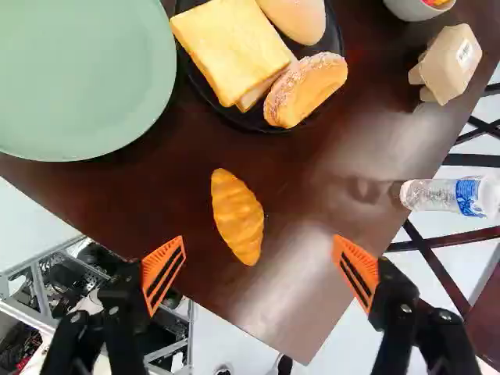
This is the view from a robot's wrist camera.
Q1. To get the empty plate seen at 78,78 out of the picture by the shortest sideways route, do I slide it left or right?
(a) right
(b) left
A1. b

Q2. If you kept only the pixel columns with index below width / 2, would the empty plate seen at 78,78 still be visible?
(a) no
(b) yes
A2. b

